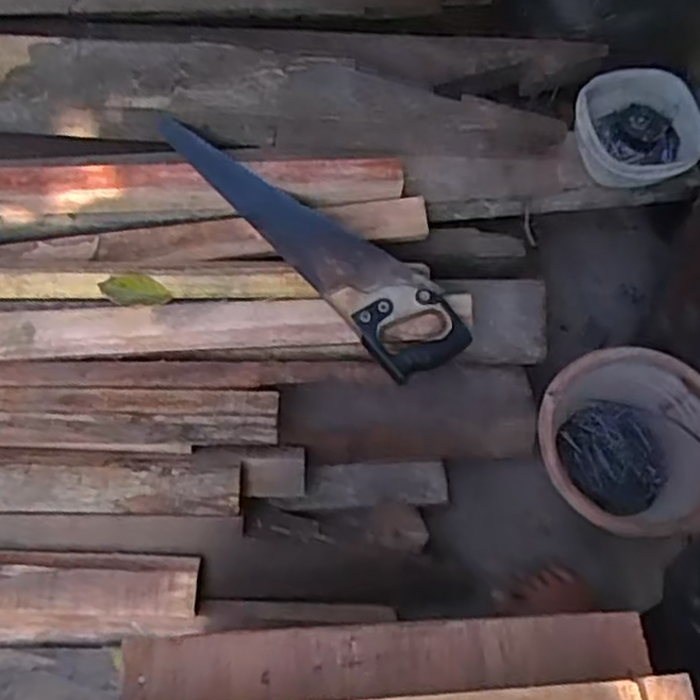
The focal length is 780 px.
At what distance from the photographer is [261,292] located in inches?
39.40

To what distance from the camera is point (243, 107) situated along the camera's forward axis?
3.442 ft

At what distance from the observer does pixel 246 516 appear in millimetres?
1035

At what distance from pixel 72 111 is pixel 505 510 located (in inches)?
32.86

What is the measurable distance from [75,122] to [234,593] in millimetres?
676

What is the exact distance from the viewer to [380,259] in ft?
3.30

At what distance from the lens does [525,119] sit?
107.7cm

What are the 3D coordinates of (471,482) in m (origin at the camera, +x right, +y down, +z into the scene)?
(0.177, 0.191, 1.151)

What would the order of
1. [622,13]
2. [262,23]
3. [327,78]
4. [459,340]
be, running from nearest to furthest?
[459,340], [327,78], [262,23], [622,13]

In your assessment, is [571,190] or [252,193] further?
[571,190]

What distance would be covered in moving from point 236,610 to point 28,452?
1.080 ft

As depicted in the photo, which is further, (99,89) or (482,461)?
(482,461)

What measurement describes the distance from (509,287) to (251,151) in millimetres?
419

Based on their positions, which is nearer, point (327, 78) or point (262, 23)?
point (327, 78)

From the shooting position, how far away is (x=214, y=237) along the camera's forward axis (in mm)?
1051

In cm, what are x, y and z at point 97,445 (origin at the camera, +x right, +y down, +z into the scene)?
(-32.0, 12.0, 98.7)

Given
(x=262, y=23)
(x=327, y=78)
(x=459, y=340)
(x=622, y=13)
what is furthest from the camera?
(x=622, y=13)

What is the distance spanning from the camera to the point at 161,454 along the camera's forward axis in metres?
1.00

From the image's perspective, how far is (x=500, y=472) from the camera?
1.16 m

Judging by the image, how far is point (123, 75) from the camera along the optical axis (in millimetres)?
1042

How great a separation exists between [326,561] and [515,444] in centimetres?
31.5

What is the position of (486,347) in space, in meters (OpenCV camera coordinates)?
(0.192, -0.005, 1.104)

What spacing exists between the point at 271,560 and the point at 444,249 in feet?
1.68
